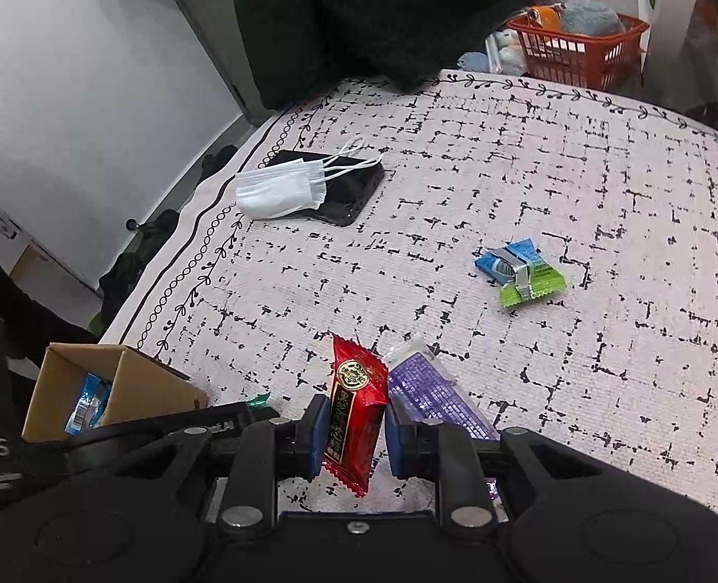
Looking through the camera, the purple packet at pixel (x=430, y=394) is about 22.2 centimeters away.
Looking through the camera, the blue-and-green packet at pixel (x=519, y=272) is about 24.2 centimeters away.
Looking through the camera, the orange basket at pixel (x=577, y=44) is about 31.7 centimeters away.
